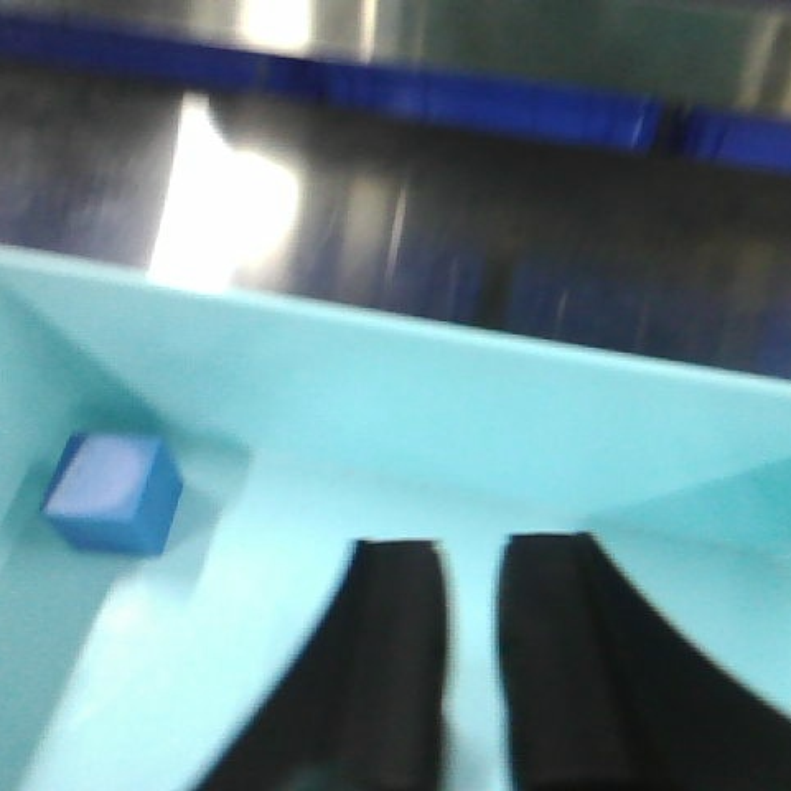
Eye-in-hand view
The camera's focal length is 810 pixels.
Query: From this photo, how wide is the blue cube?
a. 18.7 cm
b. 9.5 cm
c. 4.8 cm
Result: c.
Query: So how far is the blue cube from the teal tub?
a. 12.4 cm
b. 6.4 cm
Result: a.
